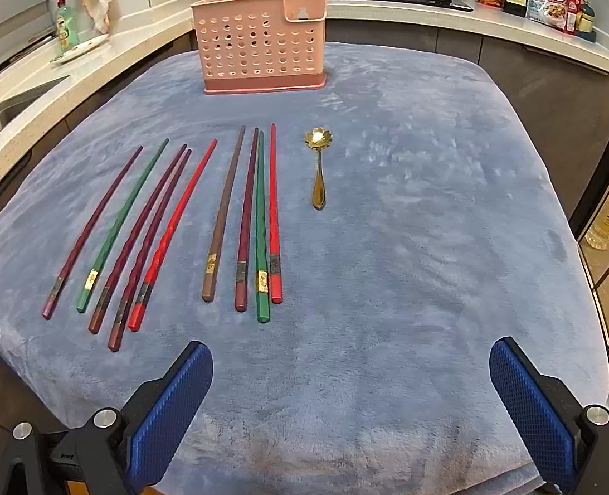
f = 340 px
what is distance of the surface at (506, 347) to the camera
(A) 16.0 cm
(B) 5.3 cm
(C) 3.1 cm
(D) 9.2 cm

D

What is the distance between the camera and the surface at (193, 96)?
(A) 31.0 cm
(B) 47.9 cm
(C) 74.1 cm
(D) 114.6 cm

B

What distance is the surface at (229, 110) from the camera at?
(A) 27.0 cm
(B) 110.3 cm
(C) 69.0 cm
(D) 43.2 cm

D

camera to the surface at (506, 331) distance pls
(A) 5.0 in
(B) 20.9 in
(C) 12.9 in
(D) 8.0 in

D

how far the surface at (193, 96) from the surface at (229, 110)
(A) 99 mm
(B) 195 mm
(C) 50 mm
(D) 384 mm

A

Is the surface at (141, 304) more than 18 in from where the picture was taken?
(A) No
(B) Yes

A

